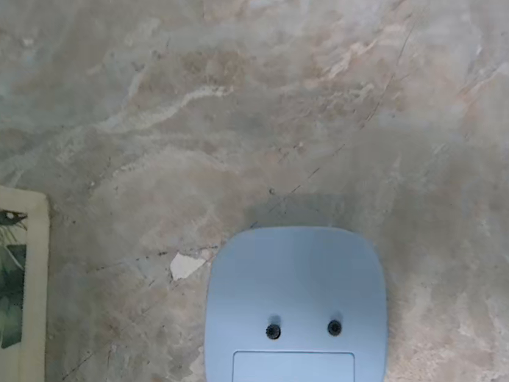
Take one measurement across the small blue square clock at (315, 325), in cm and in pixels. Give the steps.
True size ≈ 9.0 cm
Edge pixels: (205, 325), (387, 325)
Apparent size = 387 − 205 = 182 px
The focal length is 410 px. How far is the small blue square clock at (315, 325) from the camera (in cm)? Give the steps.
Distance = focal length × true size ÷ apparent size = 410 × 9.0 ÷ 182 = 20.3 cm
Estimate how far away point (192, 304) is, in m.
0.24
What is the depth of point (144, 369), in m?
0.24
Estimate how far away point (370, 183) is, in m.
0.25
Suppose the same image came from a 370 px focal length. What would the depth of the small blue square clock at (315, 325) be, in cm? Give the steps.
Distance = focal length × true size ÷ apparent size = 370 × 9.0 ÷ 182 = 18.3 cm
